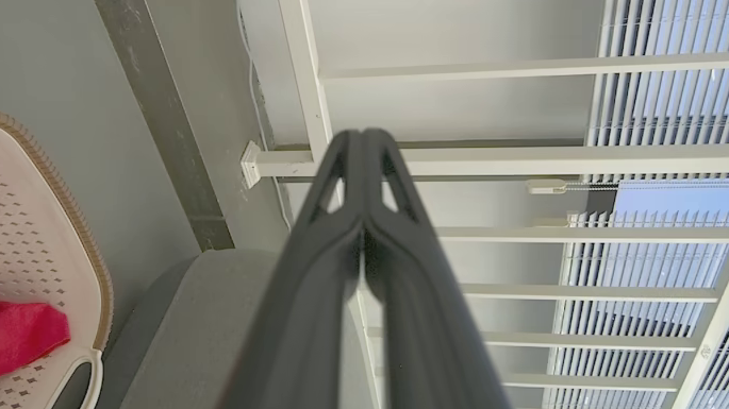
**Pixel (348,21) is how far from the camera?**
105.0 centimeters

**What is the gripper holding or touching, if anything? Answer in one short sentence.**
The gripper isn't holding anything.

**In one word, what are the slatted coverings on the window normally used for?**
Shading

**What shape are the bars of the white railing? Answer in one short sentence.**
They are long, straight and narrow.

